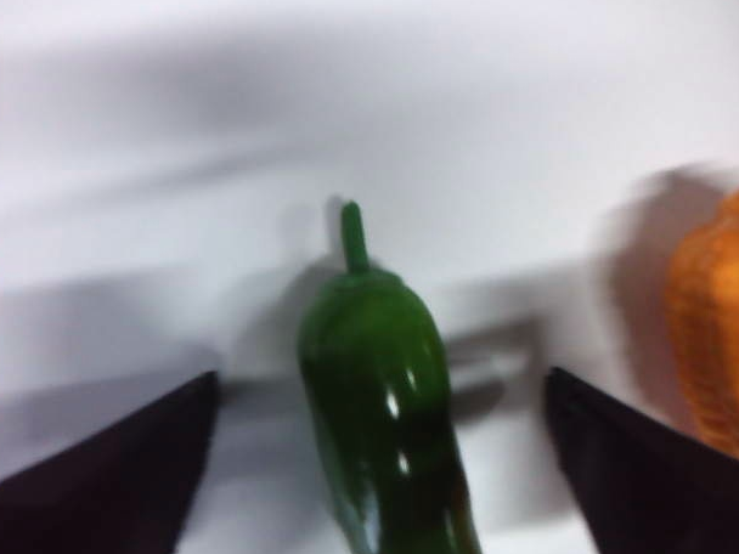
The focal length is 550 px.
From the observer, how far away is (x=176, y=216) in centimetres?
14.6

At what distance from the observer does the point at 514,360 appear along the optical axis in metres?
0.147

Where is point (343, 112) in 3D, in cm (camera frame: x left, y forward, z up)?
(0.7, 15.2, 4.5)

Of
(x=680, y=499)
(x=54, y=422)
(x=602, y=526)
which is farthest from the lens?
(x=54, y=422)

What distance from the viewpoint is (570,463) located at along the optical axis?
0.118m

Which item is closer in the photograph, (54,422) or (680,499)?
(680,499)

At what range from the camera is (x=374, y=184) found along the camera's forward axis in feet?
0.493

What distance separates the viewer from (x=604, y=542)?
0.347ft

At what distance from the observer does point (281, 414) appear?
14.2cm

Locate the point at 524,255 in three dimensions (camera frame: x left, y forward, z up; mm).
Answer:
(-42, 149, 6)

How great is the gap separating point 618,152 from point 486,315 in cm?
5.8

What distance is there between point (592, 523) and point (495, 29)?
0.124 m

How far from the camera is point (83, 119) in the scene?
5.67 inches

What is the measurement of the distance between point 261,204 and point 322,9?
56 millimetres

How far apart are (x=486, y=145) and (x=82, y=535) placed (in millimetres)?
125

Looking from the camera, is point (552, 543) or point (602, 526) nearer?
point (602, 526)

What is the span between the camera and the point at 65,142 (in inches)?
5.65

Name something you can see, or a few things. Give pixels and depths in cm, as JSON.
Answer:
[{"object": "corn", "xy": [718, 326], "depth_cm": 11.2}, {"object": "cucumber", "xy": [385, 423], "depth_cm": 10.8}]
